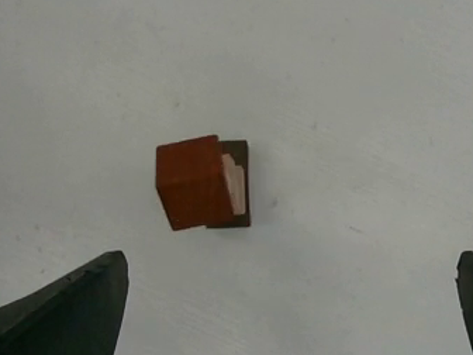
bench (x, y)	no bench in view
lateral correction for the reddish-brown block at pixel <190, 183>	2.0 inches to the left
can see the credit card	no
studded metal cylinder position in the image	not in view
